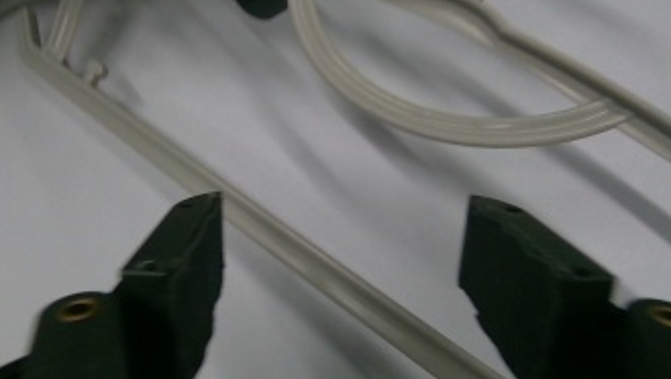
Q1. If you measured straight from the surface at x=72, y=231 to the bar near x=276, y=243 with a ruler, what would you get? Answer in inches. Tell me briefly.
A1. Just about 3.2in.

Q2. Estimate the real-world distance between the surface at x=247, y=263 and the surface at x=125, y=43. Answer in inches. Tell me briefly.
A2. I get 5.5in.

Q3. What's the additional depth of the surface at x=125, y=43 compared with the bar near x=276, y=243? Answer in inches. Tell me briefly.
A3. About 2.2in.

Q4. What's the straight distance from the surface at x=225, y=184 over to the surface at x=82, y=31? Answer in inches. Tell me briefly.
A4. Straight line: 5.1in.

